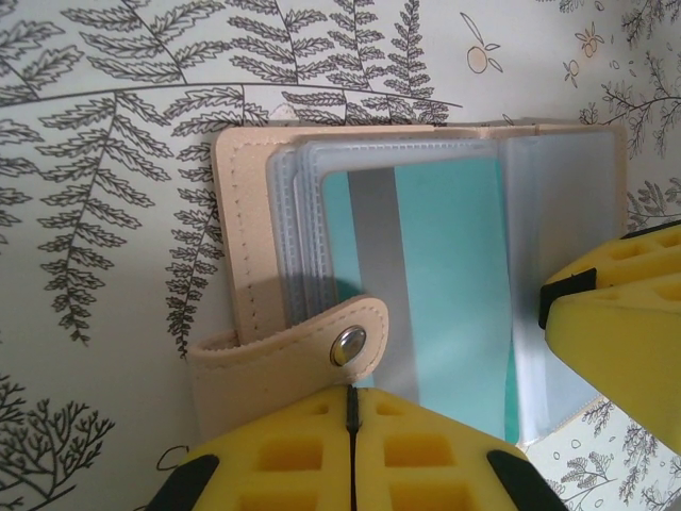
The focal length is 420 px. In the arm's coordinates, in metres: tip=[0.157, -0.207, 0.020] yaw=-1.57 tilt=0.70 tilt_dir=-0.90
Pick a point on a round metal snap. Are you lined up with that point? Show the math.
Round metal snap: pixel (346, 344)
Spot straight below the gripper: (329, 394)
Gap right in the picture ~ -0.004 m
Gap up in the picture ~ 0.015 m
Picture right, in the arm's axes = (cos(yaw), sin(yaw)) = (cos(-1.57), sin(-1.57)) = (0.001, -1.000)
Picture up, in the arm's axes = (-sin(yaw), cos(yaw)) = (1.000, 0.001)
Move = gap right * picture right + gap up * picture up = -0.004 * (0.001, -1.000) + 0.015 * (1.000, 0.001) = (0.015, 0.004) m
Goal = tip + move = (0.157, -0.207) + (0.015, 0.004) = (0.172, -0.203) m
Length of the move = sqrt(0.015**2 + 0.004**2) = 0.016 m
Lined up (within 0.02 m)? 0.016 < 0.02, so yes
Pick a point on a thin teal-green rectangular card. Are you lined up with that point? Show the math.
Thin teal-green rectangular card: pixel (447, 287)
Spot straight below the gripper: (329, 394)
Gap right in the picture ~ 0.029 m
Gap up in the picture ~ 0.025 m
Picture right, in the arm's axes = (cos(yaw), sin(yaw)) = (cos(-1.57), sin(-1.57)) = (0.001, -1.000)
Picture up, in the arm's axes = (-sin(yaw), cos(yaw)) = (1.000, 0.001)
Move = gap right * picture right + gap up * picture up = 0.029 * (0.001, -1.000) + 0.025 * (1.000, 0.001) = (0.025, -0.029) m
Goal = tip + move = (0.157, -0.207) + (0.025, -0.029) = (0.182, -0.236) m
Length of the move = sqrt(0.025**2 + (-0.029)**2) = 0.038 m
Lined up (within 0.02 m)? 0.038 >= 0.02, so no
